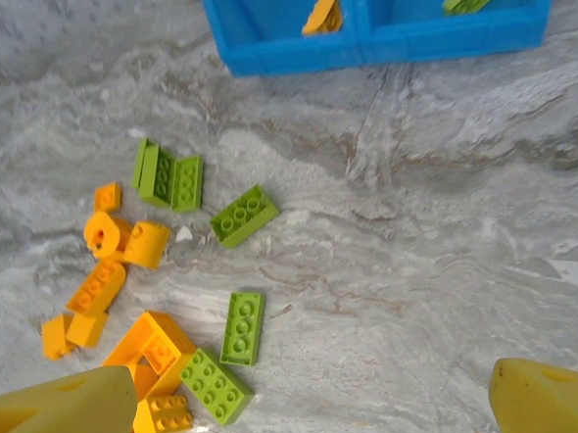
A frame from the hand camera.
The green brick is located 268 mm from the end effector's fingertips.
